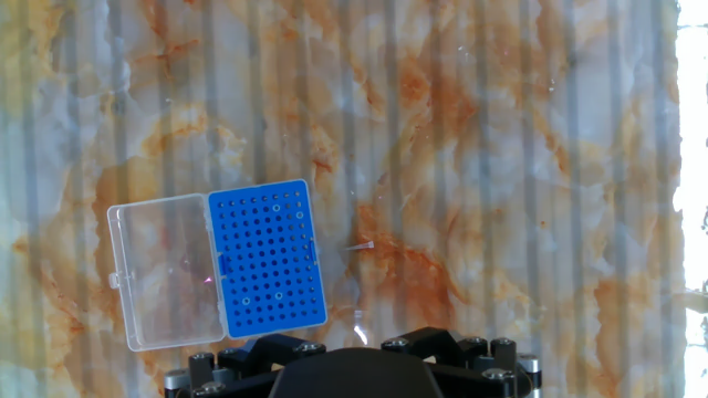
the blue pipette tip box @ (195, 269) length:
19.2 cm.
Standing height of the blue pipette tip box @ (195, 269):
3.6 cm.
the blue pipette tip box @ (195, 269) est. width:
12.8 cm.
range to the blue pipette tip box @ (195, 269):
44.9 cm.
